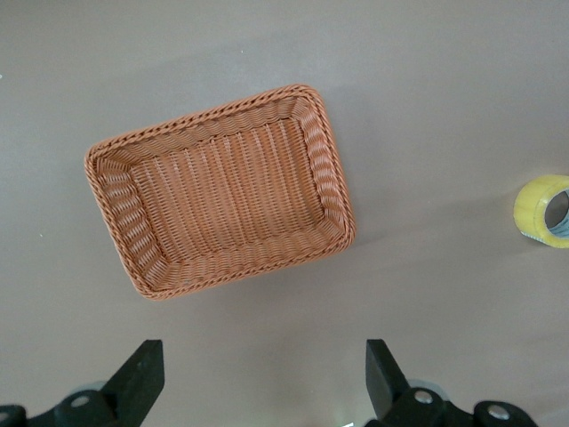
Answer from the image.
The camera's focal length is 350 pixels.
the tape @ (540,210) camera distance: 52 cm
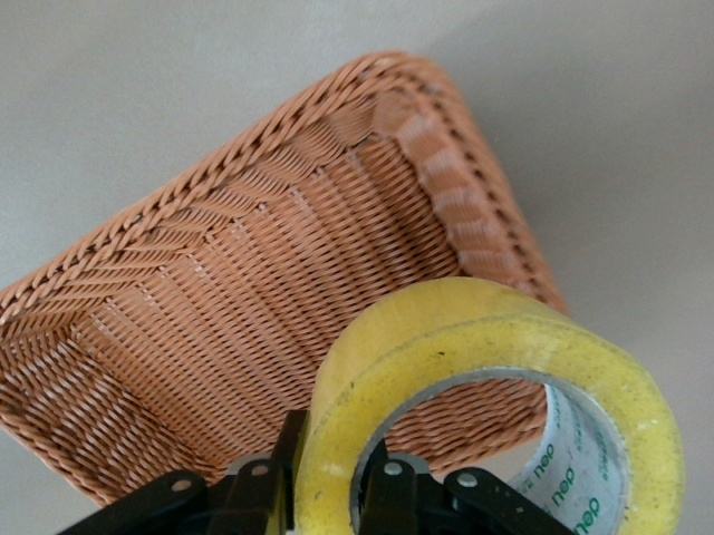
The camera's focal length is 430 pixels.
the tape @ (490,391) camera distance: 29 cm
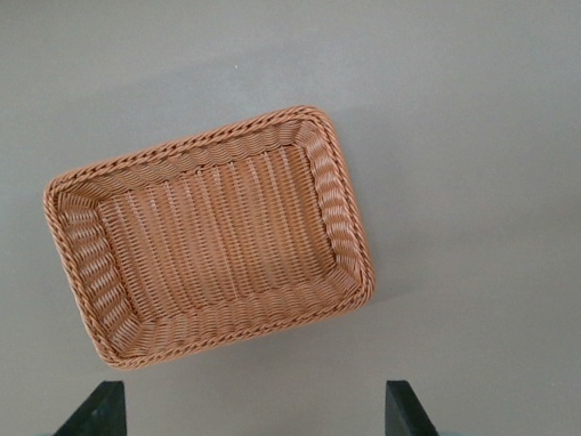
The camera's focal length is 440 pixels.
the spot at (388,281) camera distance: 58 cm
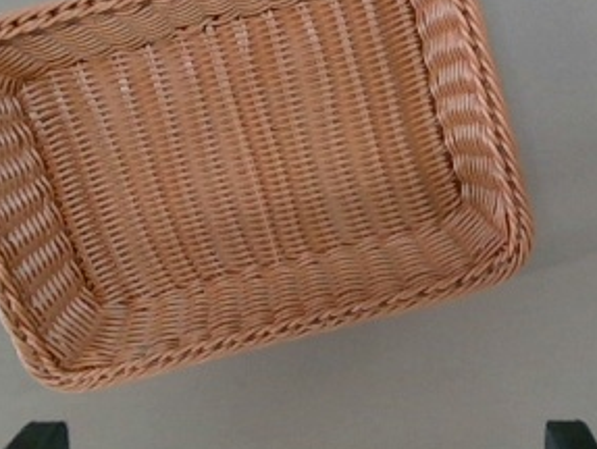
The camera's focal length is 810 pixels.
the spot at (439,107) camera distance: 54 cm
